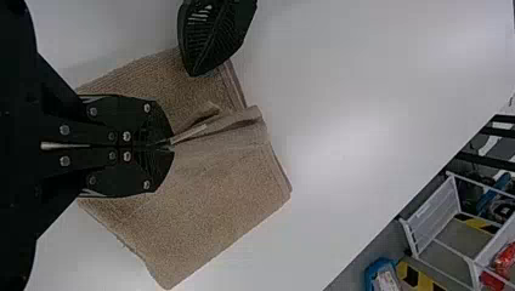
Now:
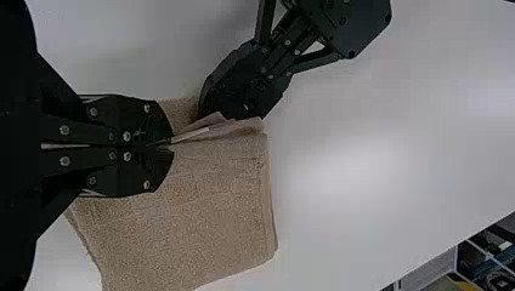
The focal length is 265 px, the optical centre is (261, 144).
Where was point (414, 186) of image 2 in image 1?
[398, 105]
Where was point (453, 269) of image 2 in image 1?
[459, 210]
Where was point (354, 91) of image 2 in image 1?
[317, 17]
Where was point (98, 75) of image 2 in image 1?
[65, 37]
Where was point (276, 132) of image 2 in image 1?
[254, 70]
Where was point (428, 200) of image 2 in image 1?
[414, 118]
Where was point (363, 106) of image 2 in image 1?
[330, 31]
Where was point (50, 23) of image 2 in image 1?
out of view
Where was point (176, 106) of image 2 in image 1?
[151, 56]
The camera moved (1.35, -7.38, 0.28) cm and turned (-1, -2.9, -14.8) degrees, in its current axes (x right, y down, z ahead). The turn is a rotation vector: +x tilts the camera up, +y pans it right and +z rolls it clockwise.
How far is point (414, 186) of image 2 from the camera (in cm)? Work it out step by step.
Match in image 1: (398, 105)
Lens distortion: small
Corrected for the turn = (398, 105) rotated by (1, 2.9, 14.8) degrees = (422, 138)
Parallax in y = 138 - 186 = -48 px
Pixels from centre = 138 - 144 = -6 px
Depth = (focal length * move down - pixels from centre * move ahead) / parallax = (265 * (-7.38) - (-6) * 0.28) / (-48) = (-1955.7 - (-1.68)) / (-48) = -1954.02 / (-48) = 40.7 cm
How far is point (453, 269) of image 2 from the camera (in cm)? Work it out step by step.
Match in image 1: (459, 210)
Lens distortion: small
Corrected for the turn = (459, 210) rotated by (1, 2.9, 14.8) degrees = (455, 259)
Parallax in y = 259 - 269 = -10 px
Pixels from centre = 259 - 144 = 115 px
Depth = (focal length * move down - pixels from centre * move ahead) / parallax = (265 * (-7.38) - 115 * 0.28) / (-10) = (-1955.7 - 32.2) / (-10) = -1987.9 / (-10) = 198.8 cm
